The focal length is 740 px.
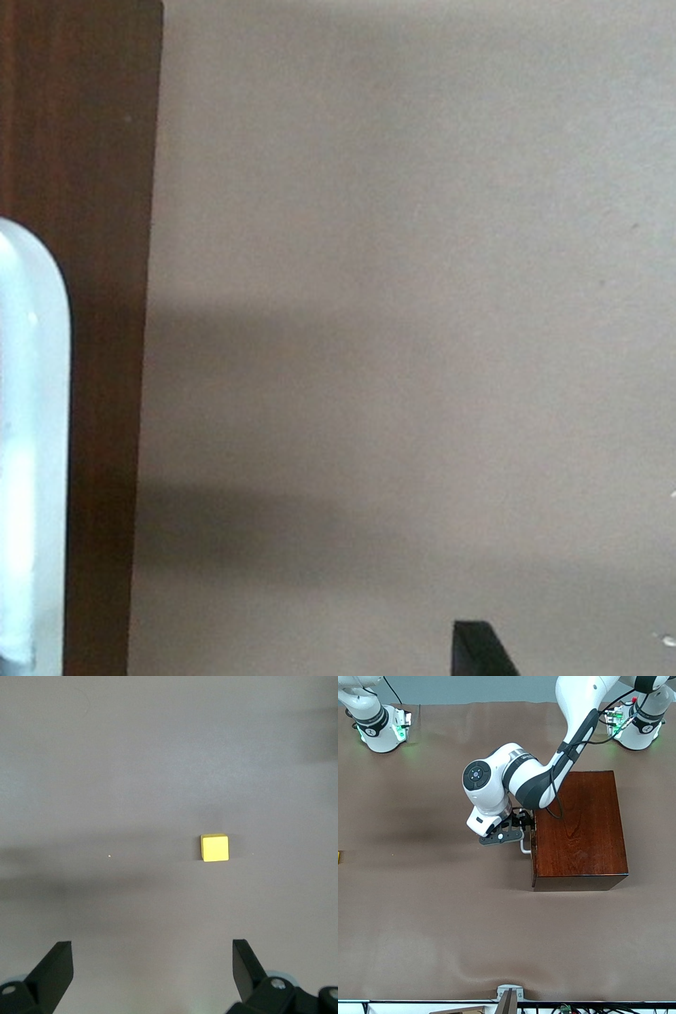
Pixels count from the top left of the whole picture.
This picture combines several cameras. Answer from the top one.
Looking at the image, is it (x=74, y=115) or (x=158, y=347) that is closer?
(x=74, y=115)

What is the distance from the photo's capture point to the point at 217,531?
286mm

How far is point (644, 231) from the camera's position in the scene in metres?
0.254

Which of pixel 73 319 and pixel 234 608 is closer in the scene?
pixel 73 319

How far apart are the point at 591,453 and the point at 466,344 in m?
0.058

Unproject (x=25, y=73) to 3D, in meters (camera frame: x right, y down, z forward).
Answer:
(-0.072, -0.061, 0.167)

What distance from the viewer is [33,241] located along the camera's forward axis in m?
0.127

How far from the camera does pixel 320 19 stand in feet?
0.860

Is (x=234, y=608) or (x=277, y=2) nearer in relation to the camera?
(x=277, y=2)

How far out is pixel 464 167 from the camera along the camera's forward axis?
0.853 ft

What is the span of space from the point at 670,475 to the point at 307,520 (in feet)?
0.427

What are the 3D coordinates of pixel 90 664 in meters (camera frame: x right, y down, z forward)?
(-0.089, 0.117, 0.250)

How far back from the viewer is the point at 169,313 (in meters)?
0.280

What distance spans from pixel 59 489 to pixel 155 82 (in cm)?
18.4

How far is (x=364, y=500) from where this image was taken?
0.905ft

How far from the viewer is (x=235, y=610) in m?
0.288

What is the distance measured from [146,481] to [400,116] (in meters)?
0.169

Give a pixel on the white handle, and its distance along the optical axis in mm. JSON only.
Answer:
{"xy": [33, 506], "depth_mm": 124}
